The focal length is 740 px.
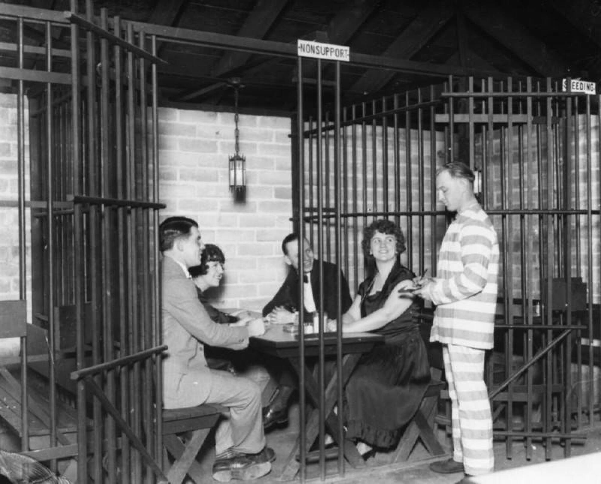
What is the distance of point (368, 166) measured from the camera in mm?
6258

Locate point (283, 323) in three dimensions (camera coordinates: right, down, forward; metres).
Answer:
(-0.11, 0.50, 4.54)

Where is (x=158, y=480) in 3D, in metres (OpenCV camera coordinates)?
(-0.64, 1.07, 3.31)

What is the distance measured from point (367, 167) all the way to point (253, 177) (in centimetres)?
108

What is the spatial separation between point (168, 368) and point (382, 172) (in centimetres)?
303

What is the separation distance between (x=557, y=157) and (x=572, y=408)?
1737 millimetres

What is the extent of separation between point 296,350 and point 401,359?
0.72 meters

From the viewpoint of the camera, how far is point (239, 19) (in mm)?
4863

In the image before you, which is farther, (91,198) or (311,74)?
(311,74)

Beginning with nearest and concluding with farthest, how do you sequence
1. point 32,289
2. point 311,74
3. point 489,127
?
1. point 489,127
2. point 32,289
3. point 311,74

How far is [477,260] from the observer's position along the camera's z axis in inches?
143

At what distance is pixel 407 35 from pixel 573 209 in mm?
1861

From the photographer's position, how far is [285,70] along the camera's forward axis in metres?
5.37

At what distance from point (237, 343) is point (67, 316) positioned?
1.01 meters

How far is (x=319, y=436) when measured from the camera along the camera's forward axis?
3729 millimetres

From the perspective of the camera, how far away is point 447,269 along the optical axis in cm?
378

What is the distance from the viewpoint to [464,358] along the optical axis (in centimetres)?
372

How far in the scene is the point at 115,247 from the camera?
152 inches

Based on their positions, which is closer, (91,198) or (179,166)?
(91,198)

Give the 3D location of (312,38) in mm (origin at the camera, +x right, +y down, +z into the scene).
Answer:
(80, -1411, 5105)

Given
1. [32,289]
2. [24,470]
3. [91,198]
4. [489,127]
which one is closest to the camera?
[24,470]

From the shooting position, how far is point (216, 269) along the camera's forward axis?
461 centimetres

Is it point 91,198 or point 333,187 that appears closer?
point 91,198
